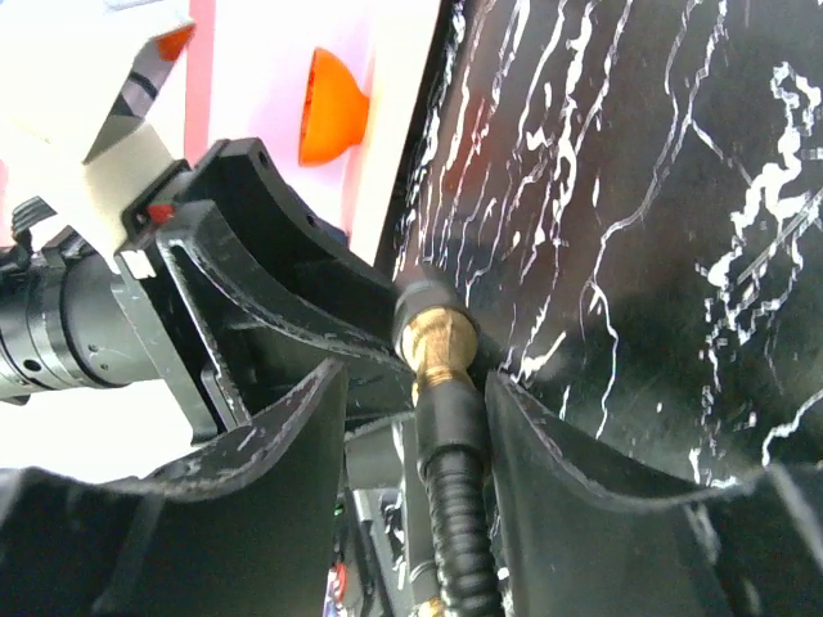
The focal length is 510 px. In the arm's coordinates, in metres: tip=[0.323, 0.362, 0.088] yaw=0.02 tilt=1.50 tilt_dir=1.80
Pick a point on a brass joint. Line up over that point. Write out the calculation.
Brass joint: at (439, 341)
Spot straight below the gripper: (616, 403)
Offset right in the image ≈ -0.006 m
Offset up in the image ≈ 0.016 m
Image right, in the arm's axes = (cos(yaw), sin(yaw)) = (cos(0.02), sin(0.02)) = (1.000, 0.020)
Image up, in the arm's axes = (-sin(yaw), cos(yaw)) = (-0.020, 1.000)
Move = offset right · image right + offset up · image up = -0.006 · (1.000, 0.020) + 0.016 · (-0.020, 1.000) = (-0.006, 0.016) m
Target = tip + move = (0.323, 0.362) + (-0.006, 0.016) = (0.317, 0.378) m
Distance to move = √((-0.006)² + 0.016²) = 0.017 m
Already lined up (within 0.02 m)? 0.017 < 0.02, so yes
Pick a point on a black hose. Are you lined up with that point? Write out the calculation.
Black hose: at (470, 591)
Spot straight below the gripper: (616, 403)
Offset right in the image ≈ 0.022 m, after correcting for the viewing angle (in raw pixels, the point is left of the landing spot)
Offset up in the image ≈ -0.055 m
Image right, in the arm's axes = (cos(yaw), sin(yaw)) = (cos(0.02), sin(0.02)) = (1.000, 0.020)
Image up, in the arm's axes = (-sin(yaw), cos(yaw)) = (-0.020, 1.000)
Move = offset right · image right + offset up · image up = 0.022 · (1.000, 0.020) + (-0.055) · (-0.020, 1.000) = (0.023, -0.055) m
Target = tip + move = (0.323, 0.362) + (0.023, -0.055) = (0.346, 0.307) m
Distance to move = √(0.023² + (-0.055)²) = 0.060 m
Lined up (within 0.02 m)? 0.060 ≥ 0.02, so no
